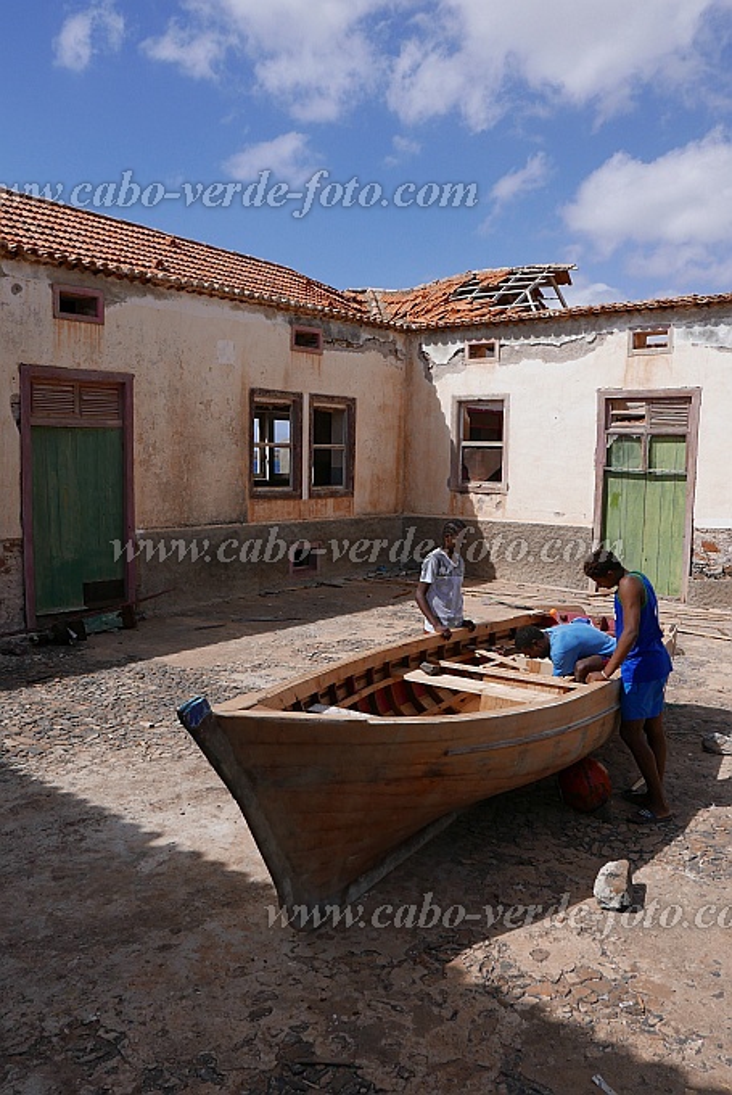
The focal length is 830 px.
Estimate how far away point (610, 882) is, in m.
4.137
